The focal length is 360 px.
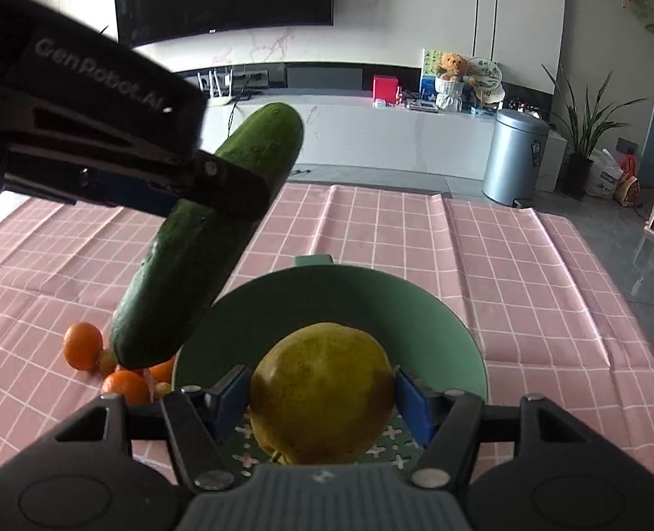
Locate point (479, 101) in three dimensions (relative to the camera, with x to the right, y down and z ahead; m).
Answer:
(0.758, -0.826, 1.598)

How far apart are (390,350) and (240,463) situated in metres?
0.151

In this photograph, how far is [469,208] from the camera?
21.98 inches

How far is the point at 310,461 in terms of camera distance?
0.373 ft

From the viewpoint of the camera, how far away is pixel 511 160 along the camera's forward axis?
137.3cm

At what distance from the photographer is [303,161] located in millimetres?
1757

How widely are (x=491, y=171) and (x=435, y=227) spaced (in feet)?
3.960

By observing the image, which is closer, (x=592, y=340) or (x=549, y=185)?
(x=592, y=340)

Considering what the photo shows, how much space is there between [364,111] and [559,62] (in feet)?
3.758

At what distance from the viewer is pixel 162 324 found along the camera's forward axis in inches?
4.95

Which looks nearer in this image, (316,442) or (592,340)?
(316,442)

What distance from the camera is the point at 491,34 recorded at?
145.3 centimetres

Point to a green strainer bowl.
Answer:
(447, 321)

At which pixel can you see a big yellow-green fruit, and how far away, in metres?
(322, 389), 0.116 metres

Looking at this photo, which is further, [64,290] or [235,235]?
[64,290]

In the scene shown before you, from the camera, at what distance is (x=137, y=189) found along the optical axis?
0.141 m

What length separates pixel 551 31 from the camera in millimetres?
1361

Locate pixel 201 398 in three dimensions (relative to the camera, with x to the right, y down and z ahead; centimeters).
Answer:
(-3.4, 3.6, 9.3)

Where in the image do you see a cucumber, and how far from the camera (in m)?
(191, 259), 0.125 m

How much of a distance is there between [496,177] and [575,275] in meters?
1.198
